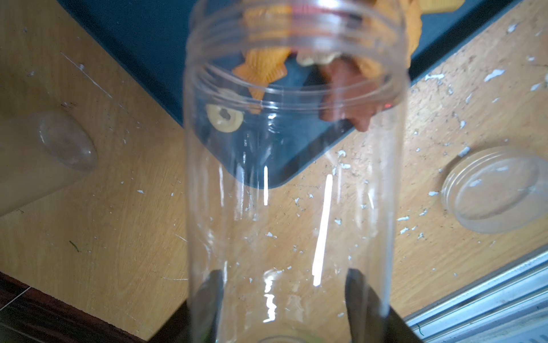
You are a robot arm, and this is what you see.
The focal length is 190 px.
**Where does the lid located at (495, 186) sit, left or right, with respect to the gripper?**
For the lid located at (495, 186), it's right.

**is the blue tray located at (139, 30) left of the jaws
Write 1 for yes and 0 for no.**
1

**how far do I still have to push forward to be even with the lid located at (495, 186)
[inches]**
3 in forward.

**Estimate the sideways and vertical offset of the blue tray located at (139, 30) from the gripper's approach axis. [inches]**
Move 4 in left and 4 in up.

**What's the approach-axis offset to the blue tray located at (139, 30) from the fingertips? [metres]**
0.10 m along the approach axis.

